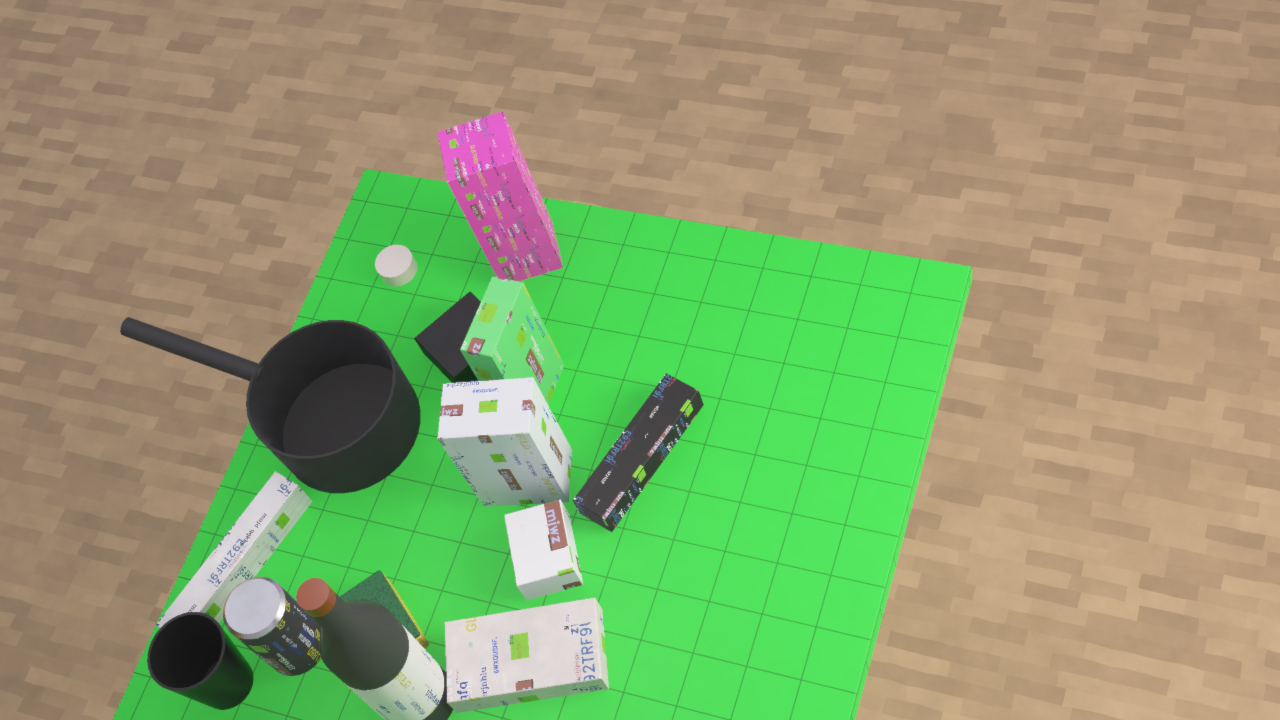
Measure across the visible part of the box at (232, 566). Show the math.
Real span: about 16.8 cm
Edge pixels: (197, 611), (296, 484)
Apparent span = sqrt((296 - 197)^2 + (611 - 484)^2) = 161 px
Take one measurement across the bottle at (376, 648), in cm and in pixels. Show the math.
Real span: about 7.4 cm
Edge pixels: (343, 682), (401, 624)
Apparent span = sqrt((401 - 343)^2 + (682 - 624)^2) = 82 px
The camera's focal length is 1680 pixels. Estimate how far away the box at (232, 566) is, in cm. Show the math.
Distance = focal length * real span / apparent span = 1680 * 16.8 / 161 = 175.3 cm
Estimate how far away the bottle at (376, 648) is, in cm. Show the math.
Distance = focal length * real span / apparent span = 1680 * 7.4 / 82 = 151.6 cm
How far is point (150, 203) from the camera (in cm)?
333.1
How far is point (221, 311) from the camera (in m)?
3.165
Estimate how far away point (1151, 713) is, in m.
2.462
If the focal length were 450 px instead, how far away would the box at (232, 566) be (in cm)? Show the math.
Distance = focal length * real span / apparent span = 450 * 16.8 / 161 = 47.0 cm
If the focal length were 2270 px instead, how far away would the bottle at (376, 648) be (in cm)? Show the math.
Distance = focal length * real span / apparent span = 2270 * 7.4 / 82 = 204.9 cm
